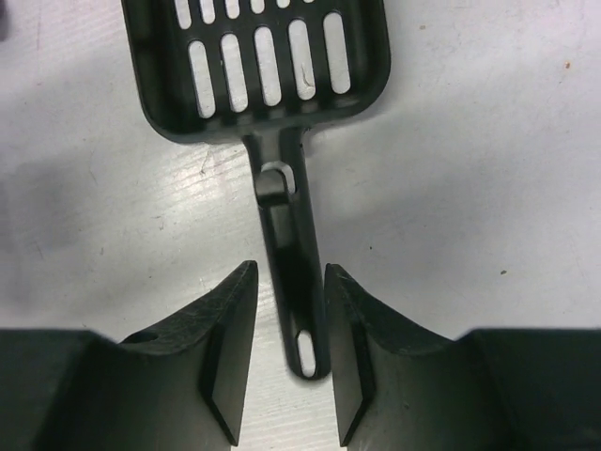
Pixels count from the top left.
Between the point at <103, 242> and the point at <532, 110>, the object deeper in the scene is the point at <103, 242>.
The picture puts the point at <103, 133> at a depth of 181 mm.
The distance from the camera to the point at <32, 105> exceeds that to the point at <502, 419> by 151 mm.
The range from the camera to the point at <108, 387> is 41 mm.
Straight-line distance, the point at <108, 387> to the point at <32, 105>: 195 mm.
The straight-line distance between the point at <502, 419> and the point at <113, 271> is 201 mm.
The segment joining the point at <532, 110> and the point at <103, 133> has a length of 200 mm.
